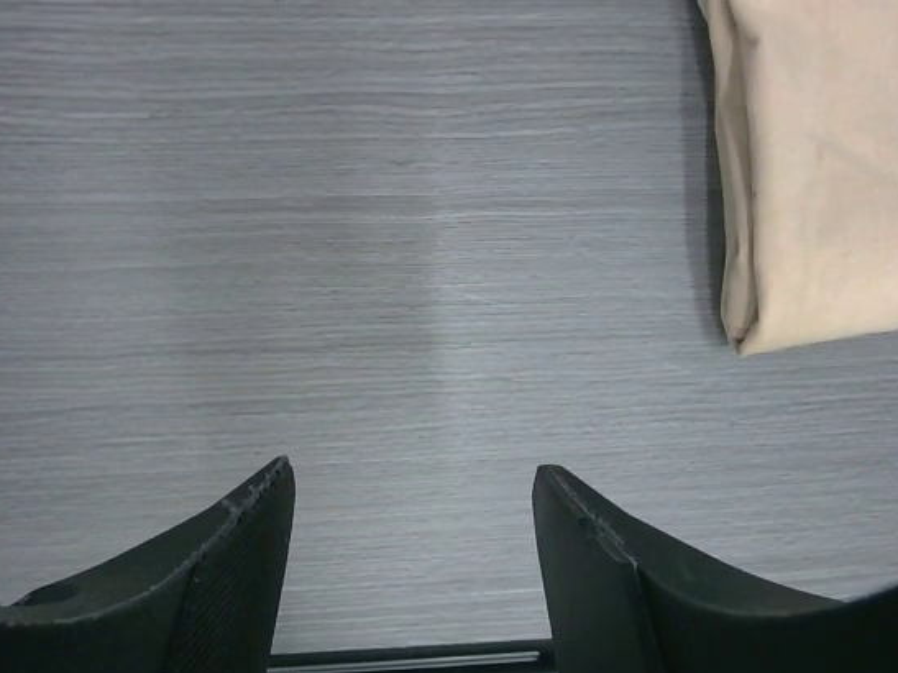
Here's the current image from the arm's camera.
The tan cloth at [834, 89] sits on which side of the fingers, left or right?
right
Estimate depth: the tan cloth. Answer in cm. Number only.
28.4
